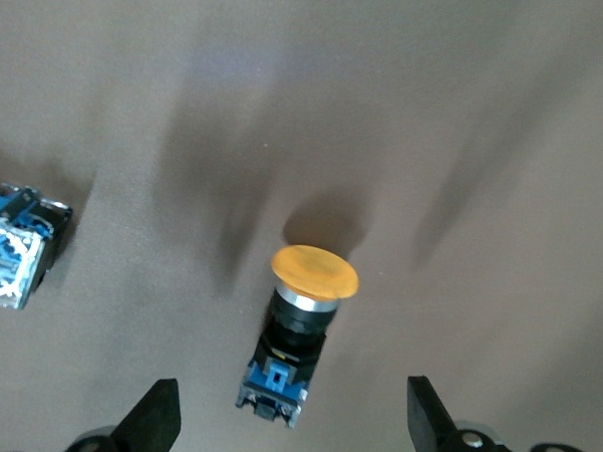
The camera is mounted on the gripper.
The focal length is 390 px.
Depth-wise, along the approach, the yellow button lies in front of the fingers by 0.5 centimetres.
To be in line with the yellow button, the fingertips should slide 0.9 centimetres to the right.
